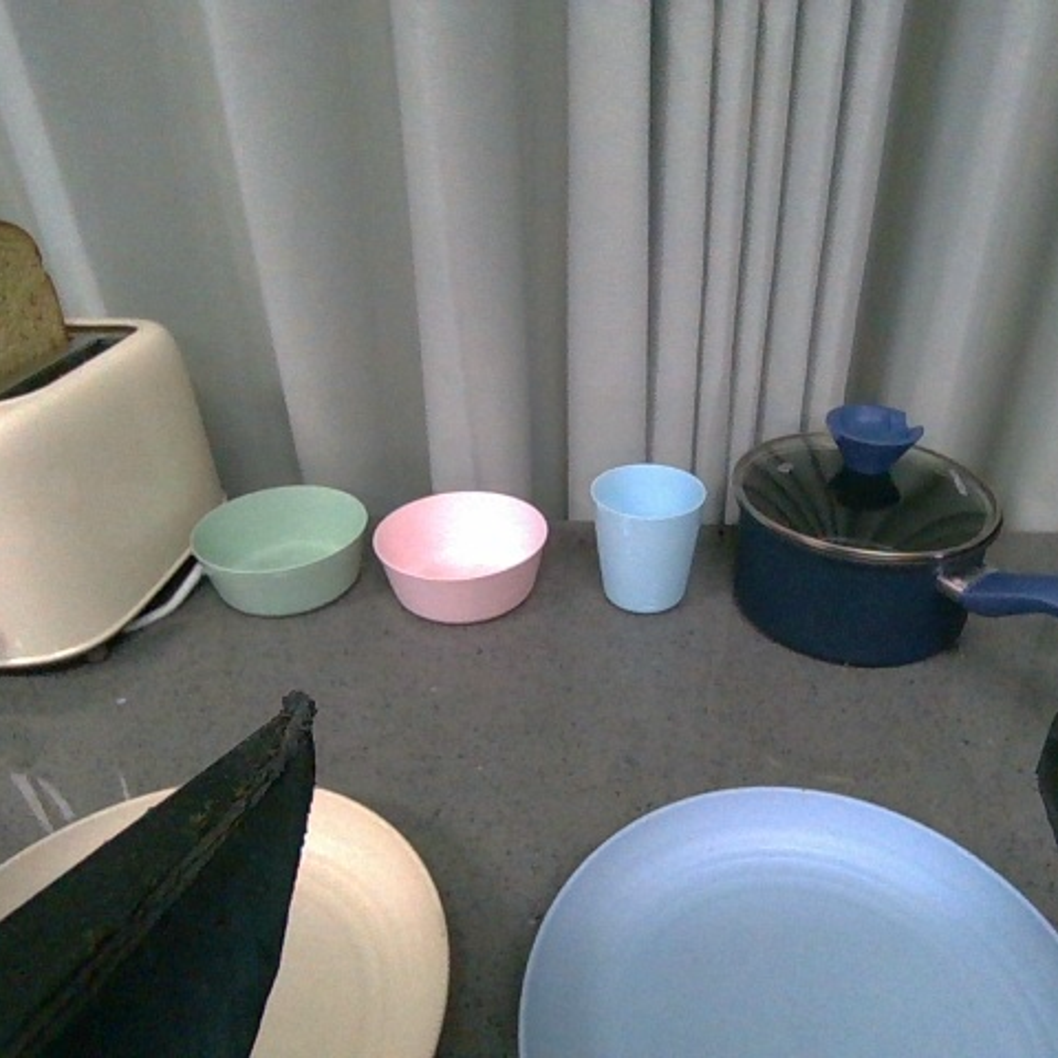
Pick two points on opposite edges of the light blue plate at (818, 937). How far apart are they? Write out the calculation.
Actual span ≈ 21.1 cm
Opposite edges: (543, 922), (1048, 922)
Span in the image = 1048 - 543 = 505 px
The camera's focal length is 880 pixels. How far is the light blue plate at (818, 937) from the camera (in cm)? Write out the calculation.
Distance from the camera = focal length * actual span / span in the image = 880 * 21.1 / 505 = 36.8 cm
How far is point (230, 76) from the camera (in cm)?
52.0
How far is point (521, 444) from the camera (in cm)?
66.8
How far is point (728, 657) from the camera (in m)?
0.551
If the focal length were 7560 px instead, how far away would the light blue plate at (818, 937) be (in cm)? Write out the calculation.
Distance from the camera = focal length * actual span / span in the image = 7560 * 21.1 / 505 = 315.9 cm
